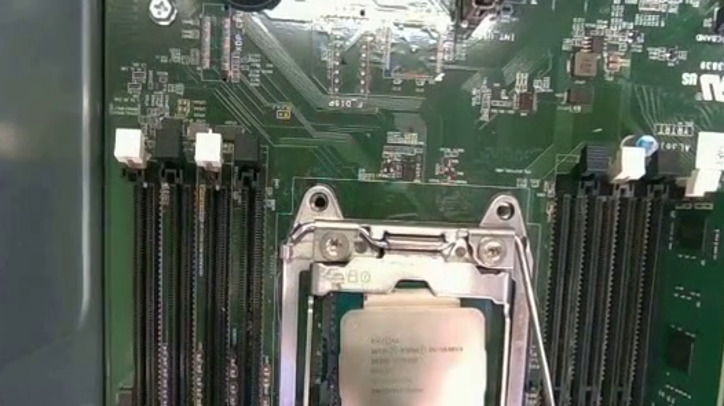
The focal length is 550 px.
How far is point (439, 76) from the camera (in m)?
0.16
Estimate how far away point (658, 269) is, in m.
0.17
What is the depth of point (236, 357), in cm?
16.5
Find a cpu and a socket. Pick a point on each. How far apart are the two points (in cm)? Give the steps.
Cpu: at (413, 372), depth ≈ 16.3 cm
Socket: at (291, 337), depth ≈ 16.5 cm
Offset in the image plane ≈ 3.8 cm
Depth offset = 16.5 − 16.3 = 0.2 cm
Straight-line distance = √(offset in the image plane² + depth offset²) = √(3.8² + 0.2²) = 3.8 cm
